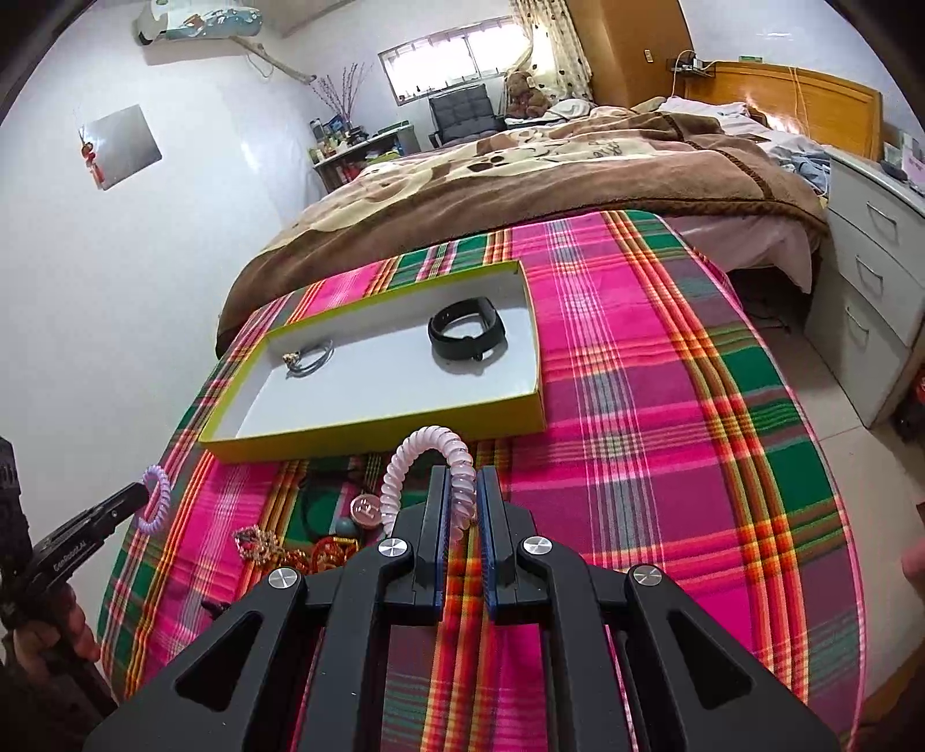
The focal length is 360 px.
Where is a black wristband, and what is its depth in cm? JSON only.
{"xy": [454, 348], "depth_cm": 24.7}
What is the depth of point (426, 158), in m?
1.401
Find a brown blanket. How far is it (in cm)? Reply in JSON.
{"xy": [659, 163], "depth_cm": 61.6}
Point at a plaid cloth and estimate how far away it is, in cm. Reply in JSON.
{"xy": [676, 455], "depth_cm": 15.7}
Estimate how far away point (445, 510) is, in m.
0.094
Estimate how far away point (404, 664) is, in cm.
12.5
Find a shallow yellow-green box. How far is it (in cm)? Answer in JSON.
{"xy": [383, 384], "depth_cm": 26.5}
